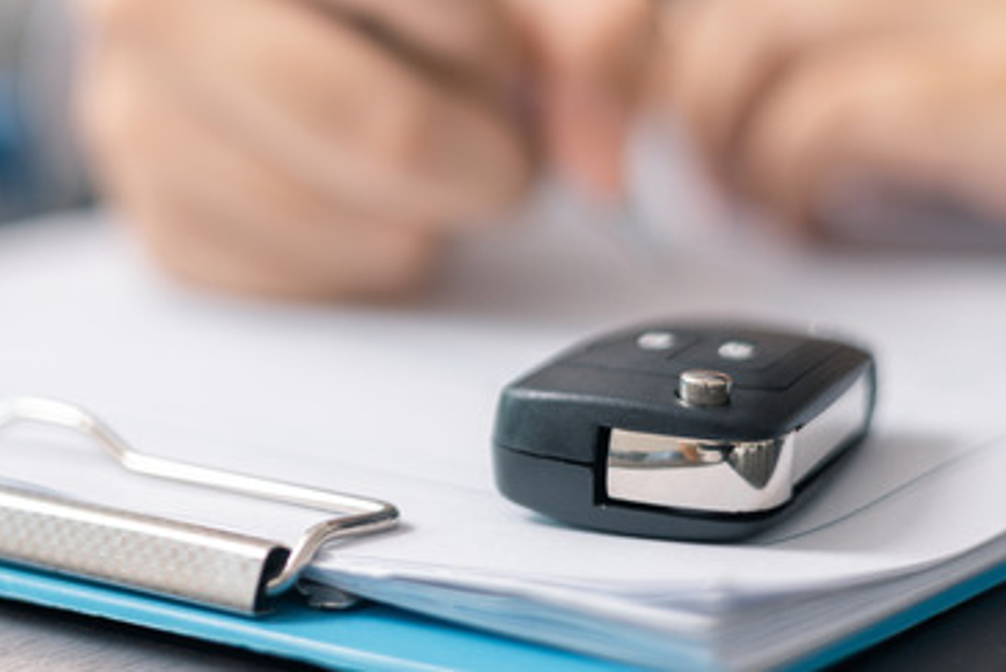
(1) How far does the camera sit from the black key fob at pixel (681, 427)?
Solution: That's 0.347 metres.
